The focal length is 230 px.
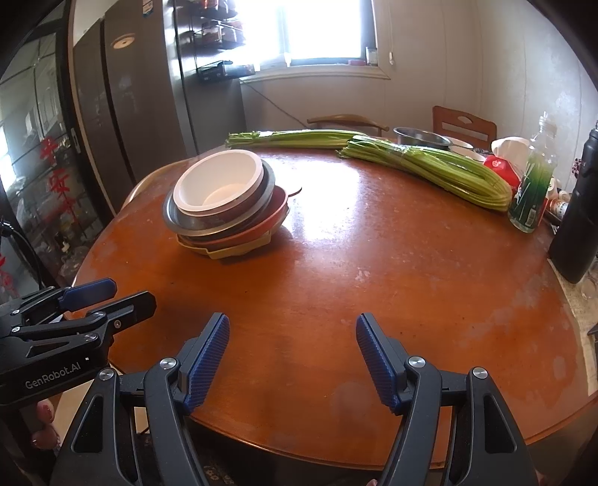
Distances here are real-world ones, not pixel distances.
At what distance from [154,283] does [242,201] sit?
152 millimetres

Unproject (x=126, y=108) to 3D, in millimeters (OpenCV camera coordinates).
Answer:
(-841, -734, 739)

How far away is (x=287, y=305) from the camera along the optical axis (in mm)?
216

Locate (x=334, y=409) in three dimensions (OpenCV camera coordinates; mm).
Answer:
(29, 114, 142)

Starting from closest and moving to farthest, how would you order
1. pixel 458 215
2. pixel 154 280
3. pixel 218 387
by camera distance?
pixel 218 387, pixel 154 280, pixel 458 215

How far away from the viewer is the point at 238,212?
225 mm

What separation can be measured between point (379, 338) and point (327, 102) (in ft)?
4.755

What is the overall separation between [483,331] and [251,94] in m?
1.583

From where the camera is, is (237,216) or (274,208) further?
(274,208)

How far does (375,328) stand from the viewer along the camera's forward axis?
0.097m

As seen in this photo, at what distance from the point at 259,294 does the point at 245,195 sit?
100 mm

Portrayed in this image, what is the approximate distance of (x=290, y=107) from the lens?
1.228m

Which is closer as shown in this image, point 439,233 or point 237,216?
point 237,216

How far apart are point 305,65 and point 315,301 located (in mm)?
1422

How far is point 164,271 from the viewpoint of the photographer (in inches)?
10.28

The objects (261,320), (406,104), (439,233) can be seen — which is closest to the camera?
(261,320)

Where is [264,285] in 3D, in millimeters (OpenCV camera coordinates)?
(-32, 30, 237)

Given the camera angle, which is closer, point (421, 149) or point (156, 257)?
point (156, 257)

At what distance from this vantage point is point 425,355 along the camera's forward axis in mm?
163

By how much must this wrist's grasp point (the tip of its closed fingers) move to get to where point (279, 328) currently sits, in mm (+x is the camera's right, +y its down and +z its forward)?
(-15, 28, 69)

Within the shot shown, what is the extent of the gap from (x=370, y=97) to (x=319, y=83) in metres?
0.317

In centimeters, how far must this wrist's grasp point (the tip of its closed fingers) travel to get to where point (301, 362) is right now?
6.7

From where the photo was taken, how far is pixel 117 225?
1.212 feet

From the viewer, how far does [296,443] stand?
0.124 m

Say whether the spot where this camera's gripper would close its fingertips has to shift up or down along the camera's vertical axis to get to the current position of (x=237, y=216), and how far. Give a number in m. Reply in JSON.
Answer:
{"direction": "up", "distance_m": 0.077}

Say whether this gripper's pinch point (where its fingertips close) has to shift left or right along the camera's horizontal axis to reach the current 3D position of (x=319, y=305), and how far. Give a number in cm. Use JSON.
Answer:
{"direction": "right", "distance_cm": 2.2}

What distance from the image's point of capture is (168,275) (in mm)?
256
